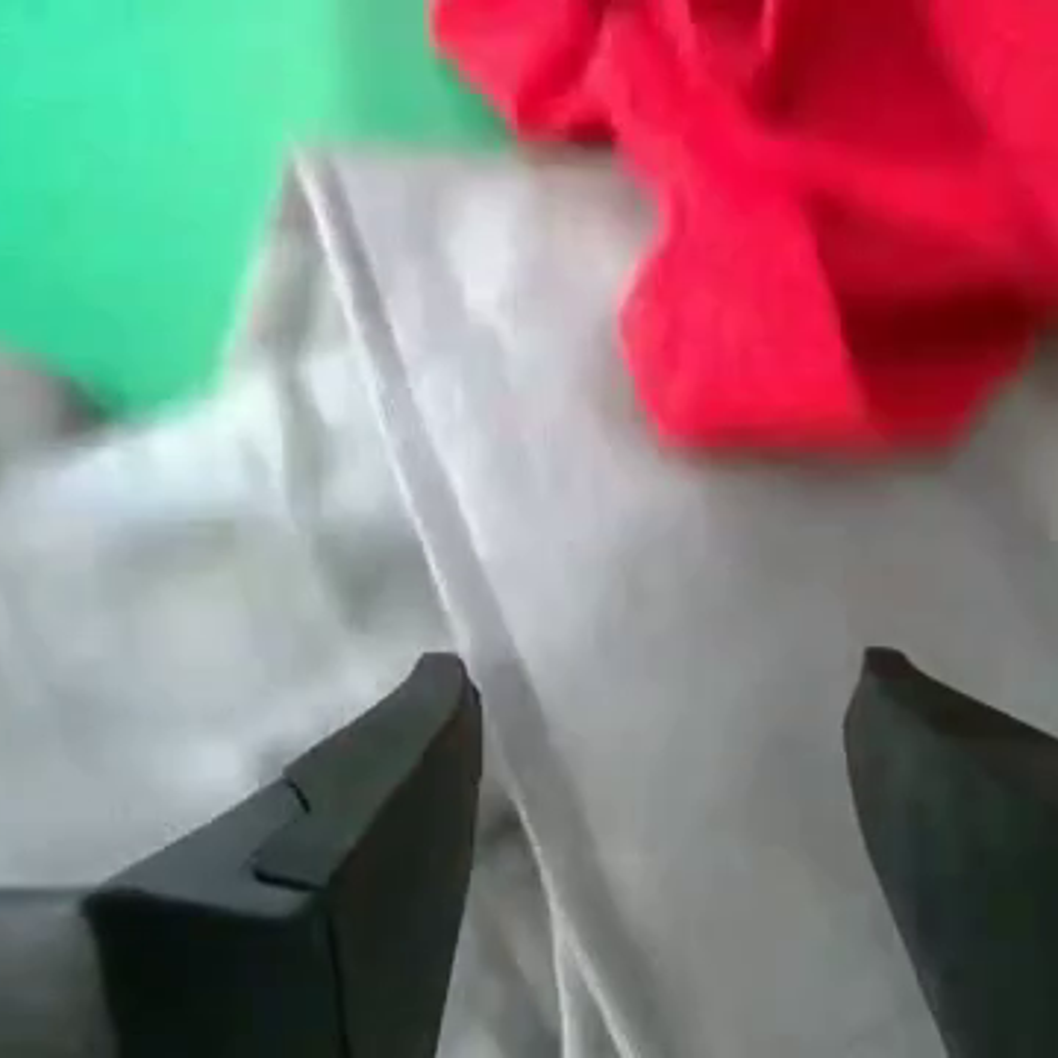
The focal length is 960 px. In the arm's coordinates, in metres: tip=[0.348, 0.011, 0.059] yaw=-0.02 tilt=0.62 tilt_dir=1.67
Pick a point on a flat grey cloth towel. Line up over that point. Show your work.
Flat grey cloth towel: at (595, 733)
Spot straight below the gripper: (661, 721)
Gap right in the image ~ -0.009 m
Gap up in the image ~ -0.001 m
Image right, in the arm's axes = (cos(yaw), sin(yaw)) = (cos(-0.02), sin(-0.02)) = (1.000, -0.020)
Image up, in the arm's axes = (-sin(yaw), cos(yaw)) = (0.020, 1.000)
Move = gap right * image right + gap up * image up = -0.009 * (1.000, -0.020) + (-0.001) * (0.020, 1.000) = (-0.009, -0.001) m
Target = tip + move = (0.348, 0.011) + (-0.009, -0.001) = (0.339, 0.010) m
Length of the move = sqrt((-0.009)**2 + (-0.001)**2) = 0.009 m
Lined up before the move (within 0.02 m)? 0.009 < 0.02, so yes
